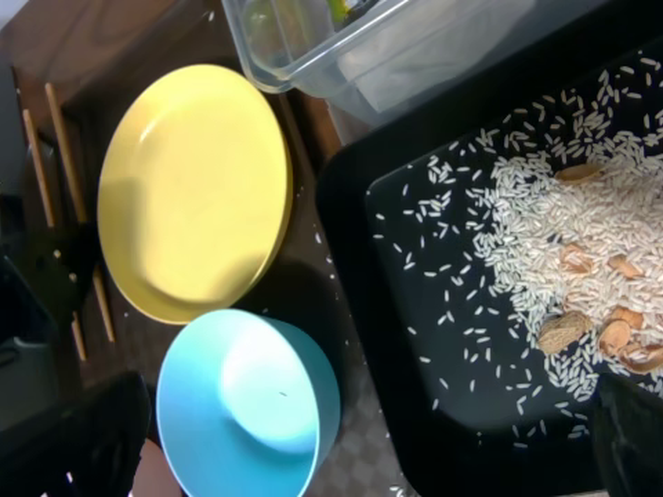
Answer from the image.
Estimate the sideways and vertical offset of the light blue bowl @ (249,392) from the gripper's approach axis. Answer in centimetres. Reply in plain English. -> Go 7.7cm to the left and 14.1cm down.
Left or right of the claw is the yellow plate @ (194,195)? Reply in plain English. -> Left, as far as I can tell.
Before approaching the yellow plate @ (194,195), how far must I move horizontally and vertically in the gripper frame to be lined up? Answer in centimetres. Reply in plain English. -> Go 12.7cm to the left and 3.2cm down.
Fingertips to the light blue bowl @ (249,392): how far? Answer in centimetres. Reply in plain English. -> Looks like 22.6cm.
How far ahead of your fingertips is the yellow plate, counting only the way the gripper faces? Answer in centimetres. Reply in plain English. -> I'd say 24.5cm.
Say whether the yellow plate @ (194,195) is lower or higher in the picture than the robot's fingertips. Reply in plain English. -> In the picture, the yellow plate @ (194,195) appears higher than the robot's fingertips.
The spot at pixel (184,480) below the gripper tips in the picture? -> Yes.
